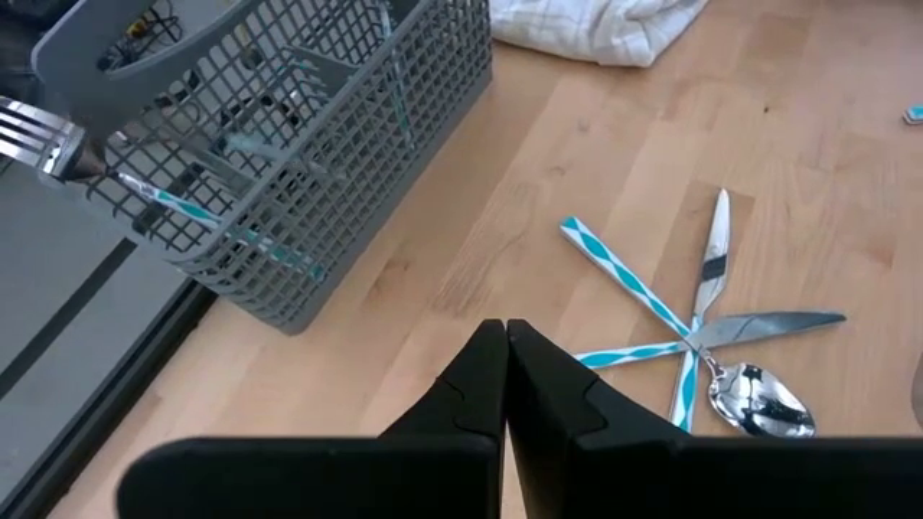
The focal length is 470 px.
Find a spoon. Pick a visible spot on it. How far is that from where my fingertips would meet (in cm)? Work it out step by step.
Where the fingertips would meet: pixel (508, 346), depth ~ 11.0 cm
Spoon: pixel (754, 402), depth ~ 27.7 cm
Forward = object depth - fingertip depth = 27.7 - 11.0 = 16.7 cm
Right of the fingertips ~ 16.3 cm
Down from the fingertips ~ 6.4 cm
Distance = sqrt(forward**2 + right**2 + down**2) = sqrt(16.7**2 + 16.3**2 + 6.4**2) = 24.2 cm
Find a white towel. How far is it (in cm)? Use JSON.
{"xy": [603, 30], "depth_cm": 41.9}
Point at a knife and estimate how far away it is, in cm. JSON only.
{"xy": [742, 329], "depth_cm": 30.7}
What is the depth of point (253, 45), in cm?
30.8
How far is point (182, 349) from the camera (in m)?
0.36
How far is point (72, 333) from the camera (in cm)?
135.3
